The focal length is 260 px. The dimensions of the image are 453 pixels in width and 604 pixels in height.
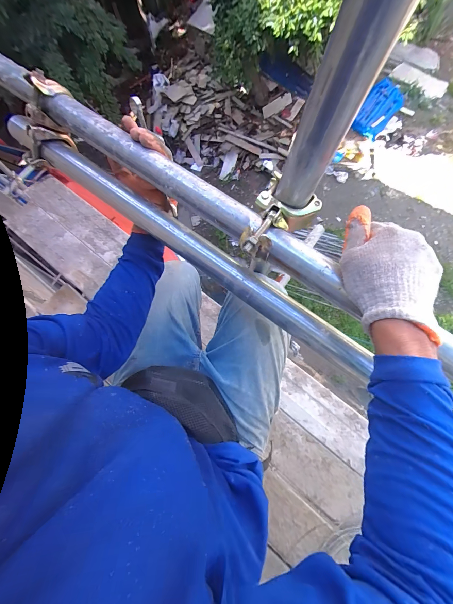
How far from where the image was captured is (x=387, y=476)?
0.219 m

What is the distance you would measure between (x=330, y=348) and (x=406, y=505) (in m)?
0.191

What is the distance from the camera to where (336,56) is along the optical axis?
19.0 cm

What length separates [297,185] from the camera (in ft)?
1.060

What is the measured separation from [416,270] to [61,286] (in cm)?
108.8

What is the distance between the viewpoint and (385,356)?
0.832 ft

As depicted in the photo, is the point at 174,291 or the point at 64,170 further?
the point at 174,291

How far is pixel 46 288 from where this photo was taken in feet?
3.164

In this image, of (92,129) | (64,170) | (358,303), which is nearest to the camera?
(358,303)

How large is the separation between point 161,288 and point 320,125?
1.523 ft

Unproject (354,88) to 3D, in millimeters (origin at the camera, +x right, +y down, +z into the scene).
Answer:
(103, -172, 207)

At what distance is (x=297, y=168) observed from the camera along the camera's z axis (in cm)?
30.2

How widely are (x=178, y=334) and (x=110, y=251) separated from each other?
66.8cm

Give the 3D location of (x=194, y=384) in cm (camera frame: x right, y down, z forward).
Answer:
(-6.0, 15.7, 48.9)

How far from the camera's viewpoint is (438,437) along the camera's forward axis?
0.211 m

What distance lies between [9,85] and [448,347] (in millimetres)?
772

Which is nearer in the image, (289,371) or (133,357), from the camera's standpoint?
(133,357)

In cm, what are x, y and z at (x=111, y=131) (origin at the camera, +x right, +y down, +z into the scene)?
(-17.8, -26.5, 39.9)

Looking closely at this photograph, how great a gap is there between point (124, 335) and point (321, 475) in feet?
2.478

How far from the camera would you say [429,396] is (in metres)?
0.226

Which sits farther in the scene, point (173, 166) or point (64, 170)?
point (64, 170)

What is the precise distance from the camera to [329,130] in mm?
245

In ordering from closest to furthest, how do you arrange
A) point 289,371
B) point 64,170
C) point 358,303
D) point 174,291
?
point 358,303 → point 64,170 → point 174,291 → point 289,371
